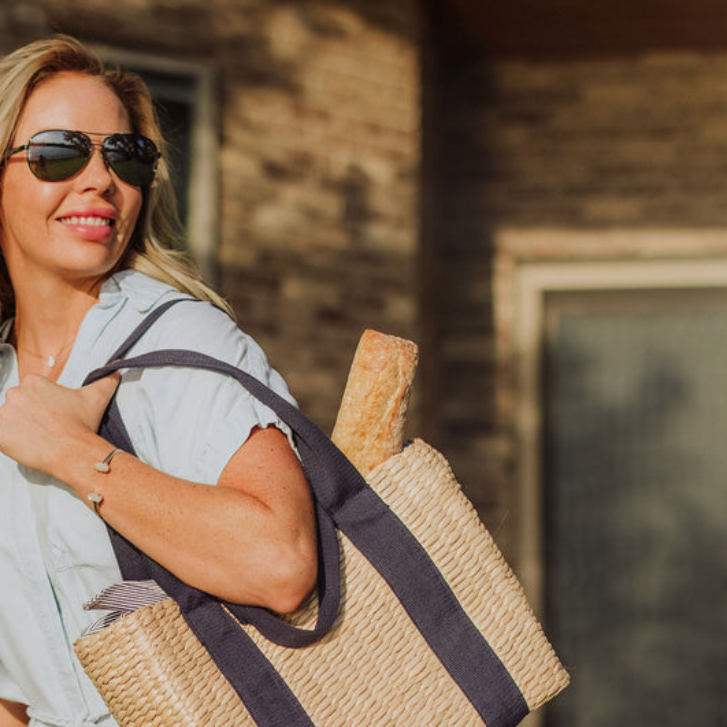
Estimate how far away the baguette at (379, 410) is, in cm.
190.4
